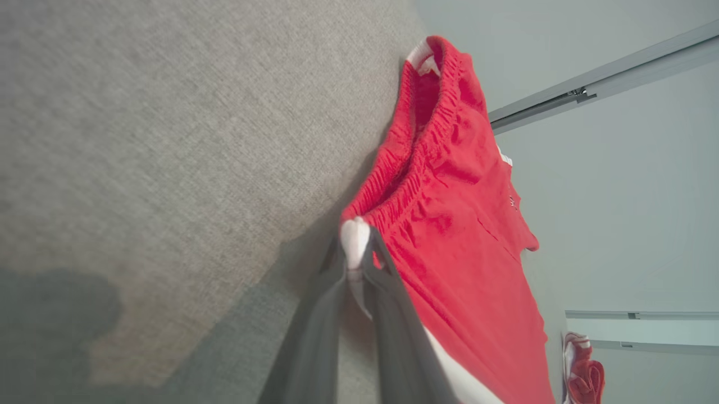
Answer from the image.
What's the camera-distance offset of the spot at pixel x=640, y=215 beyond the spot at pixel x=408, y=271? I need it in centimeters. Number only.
58.3
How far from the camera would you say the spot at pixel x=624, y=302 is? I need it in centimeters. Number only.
102.2
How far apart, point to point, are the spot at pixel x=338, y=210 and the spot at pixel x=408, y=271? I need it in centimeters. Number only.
4.8
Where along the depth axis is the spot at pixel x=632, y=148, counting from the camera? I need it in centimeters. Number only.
61.2
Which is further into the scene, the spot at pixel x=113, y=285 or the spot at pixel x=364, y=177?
spot at pixel x=364, y=177
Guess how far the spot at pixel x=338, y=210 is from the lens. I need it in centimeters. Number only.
13.8
